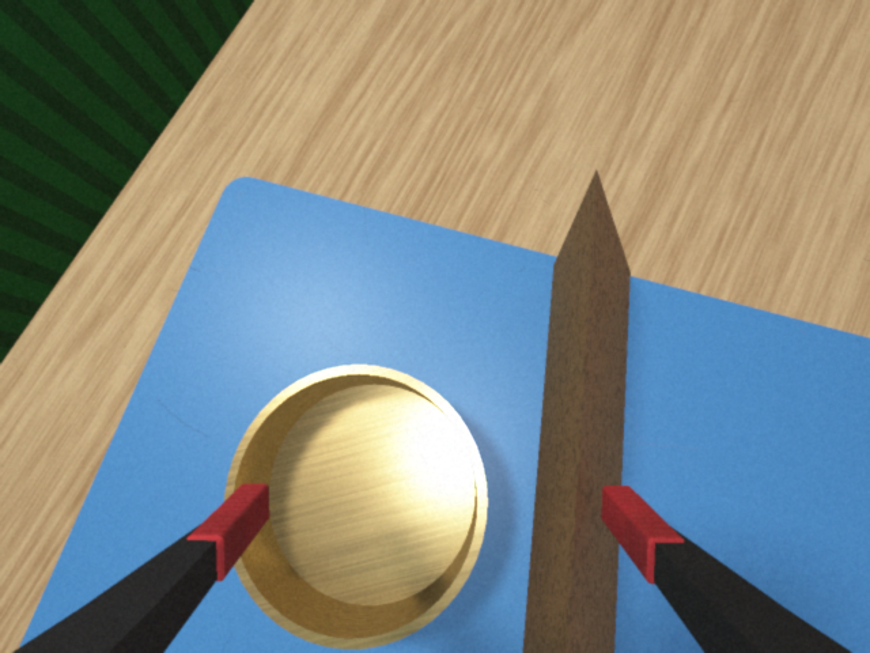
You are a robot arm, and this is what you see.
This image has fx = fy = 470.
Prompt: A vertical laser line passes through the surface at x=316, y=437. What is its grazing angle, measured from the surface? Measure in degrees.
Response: 90°

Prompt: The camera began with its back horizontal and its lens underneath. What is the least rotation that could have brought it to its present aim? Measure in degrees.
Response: 14°

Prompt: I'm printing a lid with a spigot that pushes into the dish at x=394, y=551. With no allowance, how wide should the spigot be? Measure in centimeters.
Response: 9 centimeters

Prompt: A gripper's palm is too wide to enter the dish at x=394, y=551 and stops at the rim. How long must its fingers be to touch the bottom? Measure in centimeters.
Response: 3 centimeters

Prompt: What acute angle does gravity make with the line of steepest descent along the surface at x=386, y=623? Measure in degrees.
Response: 1°

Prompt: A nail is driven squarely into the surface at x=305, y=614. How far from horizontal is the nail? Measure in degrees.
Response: 1°

